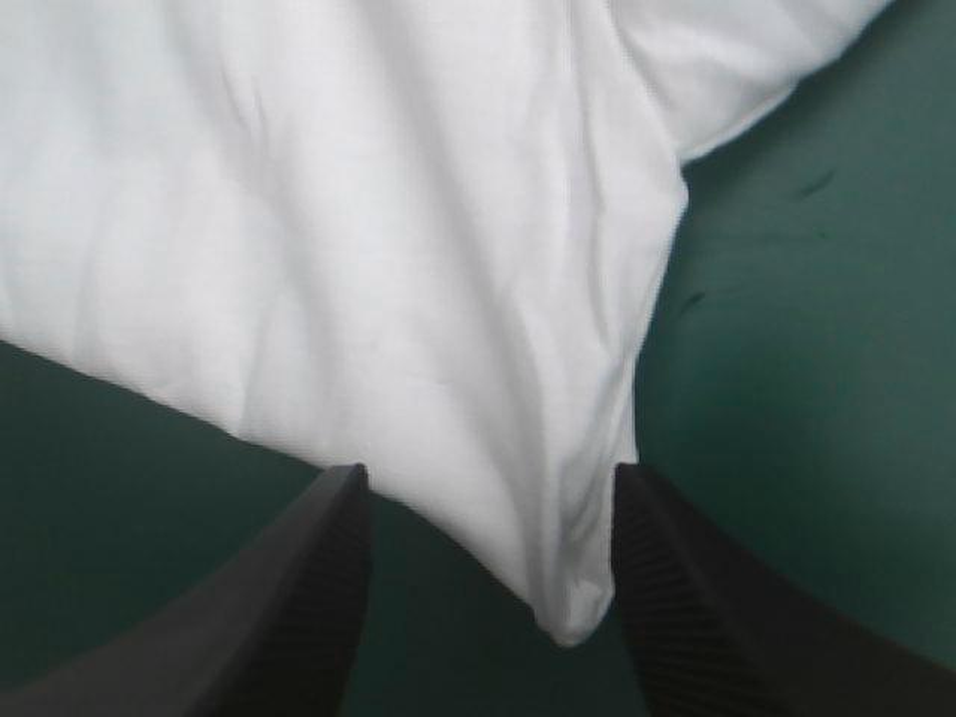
**If the camera had to dodge the sleeve located at 719,63, which way should it dodge, left or right?
A: right
B: left**
B: left

**Which direction, left or right, do you sweep the sleeve located at 719,63 to get it farther from the gripper, as the camera sees it?
A: right
B: left**
A: right

